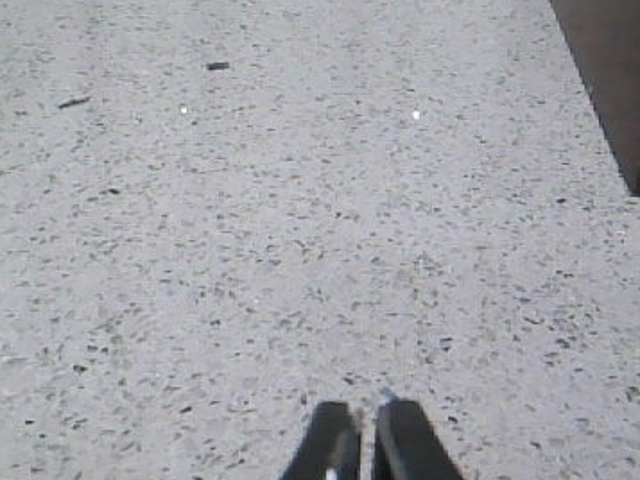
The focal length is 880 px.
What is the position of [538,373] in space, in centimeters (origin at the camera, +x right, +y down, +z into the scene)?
(5.0, 3.0, 19.9)

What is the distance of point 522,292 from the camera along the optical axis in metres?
0.22

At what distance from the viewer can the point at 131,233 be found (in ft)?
0.77

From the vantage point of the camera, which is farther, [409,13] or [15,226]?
[409,13]

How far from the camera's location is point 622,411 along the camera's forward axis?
190mm

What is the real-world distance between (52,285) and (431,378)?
0.306 ft

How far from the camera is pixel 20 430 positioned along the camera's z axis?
18.2cm

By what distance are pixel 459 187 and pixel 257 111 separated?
0.08 m

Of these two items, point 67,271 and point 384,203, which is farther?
point 384,203

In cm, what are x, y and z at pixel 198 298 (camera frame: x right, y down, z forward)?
(-2.9, 1.4, 21.6)

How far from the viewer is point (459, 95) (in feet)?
1.01

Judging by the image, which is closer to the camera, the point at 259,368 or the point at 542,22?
the point at 259,368

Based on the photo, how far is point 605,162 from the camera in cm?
27.4

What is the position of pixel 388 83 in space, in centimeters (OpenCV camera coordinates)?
(2.4, -5.6, 31.5)

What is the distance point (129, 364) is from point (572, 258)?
0.12 meters

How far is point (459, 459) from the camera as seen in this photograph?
0.587 ft

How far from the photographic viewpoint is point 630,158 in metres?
0.26

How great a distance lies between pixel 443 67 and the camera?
1.076 ft

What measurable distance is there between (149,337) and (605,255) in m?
0.12

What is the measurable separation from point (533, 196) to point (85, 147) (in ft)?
0.44

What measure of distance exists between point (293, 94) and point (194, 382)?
0.452ft

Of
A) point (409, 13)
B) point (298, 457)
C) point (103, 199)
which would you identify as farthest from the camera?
point (409, 13)

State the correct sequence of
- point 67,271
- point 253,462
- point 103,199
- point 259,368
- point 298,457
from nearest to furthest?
point 298,457, point 253,462, point 259,368, point 67,271, point 103,199
